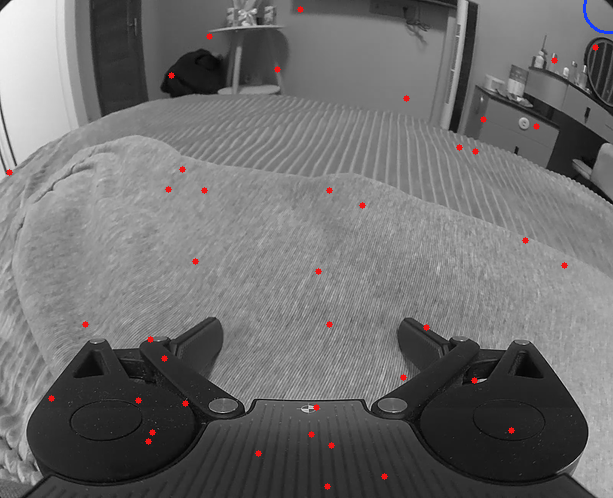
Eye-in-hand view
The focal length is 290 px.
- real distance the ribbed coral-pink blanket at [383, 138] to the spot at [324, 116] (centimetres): 12.6
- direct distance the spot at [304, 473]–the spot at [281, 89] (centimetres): 193.1
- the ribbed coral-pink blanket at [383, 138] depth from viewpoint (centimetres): 40.9
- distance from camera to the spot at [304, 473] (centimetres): 4.3
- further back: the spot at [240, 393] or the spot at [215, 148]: spot at [215, 148]
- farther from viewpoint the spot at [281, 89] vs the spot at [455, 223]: spot at [281, 89]
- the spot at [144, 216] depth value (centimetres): 19.8
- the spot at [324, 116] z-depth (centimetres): 46.9
